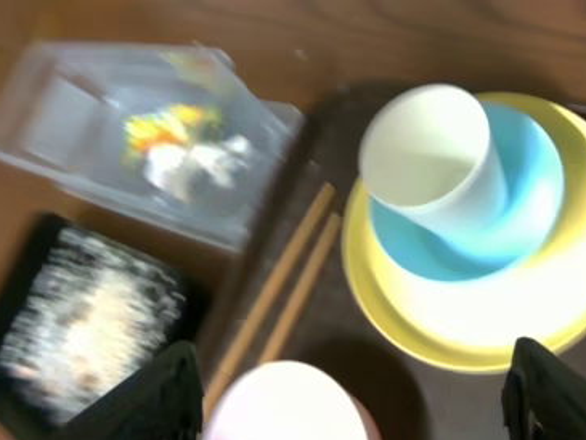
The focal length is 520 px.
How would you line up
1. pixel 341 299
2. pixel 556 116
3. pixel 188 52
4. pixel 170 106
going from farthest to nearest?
pixel 170 106, pixel 188 52, pixel 341 299, pixel 556 116

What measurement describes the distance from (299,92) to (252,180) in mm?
96

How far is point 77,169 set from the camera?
2.077ft

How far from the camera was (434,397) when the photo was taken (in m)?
0.32

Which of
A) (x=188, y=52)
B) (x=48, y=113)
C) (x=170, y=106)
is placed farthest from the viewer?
(x=48, y=113)

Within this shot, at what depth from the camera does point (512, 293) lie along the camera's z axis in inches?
12.10

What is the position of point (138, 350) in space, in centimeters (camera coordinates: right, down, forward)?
(-13.4, 11.4, 47.9)

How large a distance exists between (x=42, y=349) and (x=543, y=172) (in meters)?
0.50

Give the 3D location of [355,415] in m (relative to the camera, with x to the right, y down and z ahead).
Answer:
(0.036, 0.110, 0.298)

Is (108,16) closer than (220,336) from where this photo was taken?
No

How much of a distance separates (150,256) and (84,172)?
17.9 centimetres

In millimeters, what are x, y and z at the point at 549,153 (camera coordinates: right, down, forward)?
(145, -38, 280)

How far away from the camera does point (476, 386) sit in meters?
0.31

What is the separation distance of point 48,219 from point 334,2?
0.39m

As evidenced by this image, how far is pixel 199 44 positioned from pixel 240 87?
0.21 meters

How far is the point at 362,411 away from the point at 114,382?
0.26 m

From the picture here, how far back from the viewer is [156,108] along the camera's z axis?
58.3 centimetres

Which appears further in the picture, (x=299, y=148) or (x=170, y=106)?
(x=170, y=106)

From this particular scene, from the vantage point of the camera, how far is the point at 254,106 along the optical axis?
47.6 centimetres

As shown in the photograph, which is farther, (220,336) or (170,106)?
(170,106)

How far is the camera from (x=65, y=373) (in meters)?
0.52

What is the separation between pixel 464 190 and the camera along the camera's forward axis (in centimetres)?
25.9

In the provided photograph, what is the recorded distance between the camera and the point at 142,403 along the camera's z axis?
72 mm
